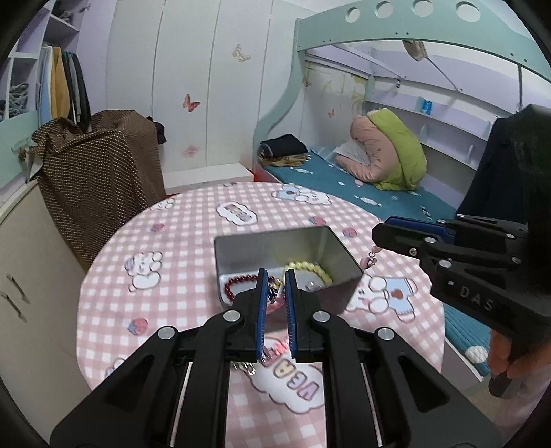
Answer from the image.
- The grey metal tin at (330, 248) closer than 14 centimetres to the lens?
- No.
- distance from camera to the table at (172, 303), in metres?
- Its depth is about 0.221 metres.
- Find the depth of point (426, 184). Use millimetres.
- It's about 1450 millimetres away.
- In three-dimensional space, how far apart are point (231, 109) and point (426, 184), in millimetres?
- Looks like 1673 millimetres.
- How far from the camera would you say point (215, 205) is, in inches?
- Approximately 16.5 inches.
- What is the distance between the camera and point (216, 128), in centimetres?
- About 138.4 centimetres.
